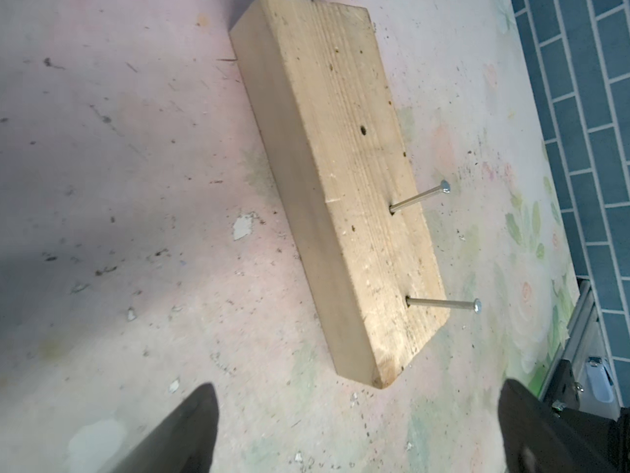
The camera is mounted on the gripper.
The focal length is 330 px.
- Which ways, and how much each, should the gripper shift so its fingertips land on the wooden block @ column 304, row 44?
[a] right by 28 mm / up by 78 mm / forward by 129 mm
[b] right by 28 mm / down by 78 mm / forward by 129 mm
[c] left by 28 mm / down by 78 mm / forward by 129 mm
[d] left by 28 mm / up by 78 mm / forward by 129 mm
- d
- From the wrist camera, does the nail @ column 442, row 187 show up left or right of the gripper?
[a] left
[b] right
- b
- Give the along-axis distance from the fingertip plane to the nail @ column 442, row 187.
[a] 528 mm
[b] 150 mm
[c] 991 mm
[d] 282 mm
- b
